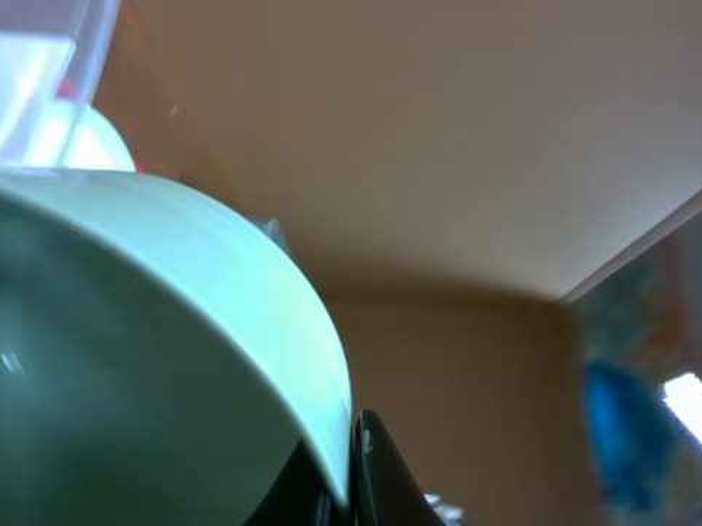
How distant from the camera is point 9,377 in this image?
0.112m

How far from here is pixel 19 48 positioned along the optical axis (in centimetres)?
24.1

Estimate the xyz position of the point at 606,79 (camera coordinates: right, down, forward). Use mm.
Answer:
(292, -210, 539)

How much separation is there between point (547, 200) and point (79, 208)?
31.87 inches

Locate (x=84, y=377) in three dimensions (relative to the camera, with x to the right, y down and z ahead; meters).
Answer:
(-0.069, 0.030, 0.122)

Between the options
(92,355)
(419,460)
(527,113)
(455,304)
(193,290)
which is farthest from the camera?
(455,304)

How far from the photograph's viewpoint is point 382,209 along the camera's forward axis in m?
0.831

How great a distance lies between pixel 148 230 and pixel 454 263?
982 millimetres

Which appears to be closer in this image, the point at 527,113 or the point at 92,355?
the point at 92,355

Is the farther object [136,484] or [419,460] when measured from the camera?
[419,460]

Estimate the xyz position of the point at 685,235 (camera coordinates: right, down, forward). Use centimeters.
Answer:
(65.0, -5.3, 91.5)

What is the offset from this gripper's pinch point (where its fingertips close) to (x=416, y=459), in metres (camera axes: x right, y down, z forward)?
(0.157, 0.439, 1.039)

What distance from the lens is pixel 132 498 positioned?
0.124 meters

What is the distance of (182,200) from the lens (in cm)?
8.4

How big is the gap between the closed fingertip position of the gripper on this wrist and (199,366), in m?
0.046

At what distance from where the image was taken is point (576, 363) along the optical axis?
1167 millimetres

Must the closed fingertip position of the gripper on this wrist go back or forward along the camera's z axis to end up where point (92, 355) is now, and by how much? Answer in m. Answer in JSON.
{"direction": "forward", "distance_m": 0.026}

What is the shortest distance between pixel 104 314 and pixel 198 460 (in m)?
0.047

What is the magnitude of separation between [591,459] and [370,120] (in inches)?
37.20

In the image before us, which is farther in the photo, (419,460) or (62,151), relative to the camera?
(419,460)

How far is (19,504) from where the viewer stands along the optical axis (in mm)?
113

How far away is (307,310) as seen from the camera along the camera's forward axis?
3.54 inches

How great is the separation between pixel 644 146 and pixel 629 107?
9.6 centimetres

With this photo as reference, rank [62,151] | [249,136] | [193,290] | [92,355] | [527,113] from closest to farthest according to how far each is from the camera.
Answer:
[193,290] < [92,355] < [62,151] < [527,113] < [249,136]

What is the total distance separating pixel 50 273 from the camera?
0.107 meters

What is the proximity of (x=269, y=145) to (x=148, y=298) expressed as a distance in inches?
23.72

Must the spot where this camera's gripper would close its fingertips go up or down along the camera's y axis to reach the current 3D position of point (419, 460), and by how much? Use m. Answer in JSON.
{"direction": "down", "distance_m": 0.441}
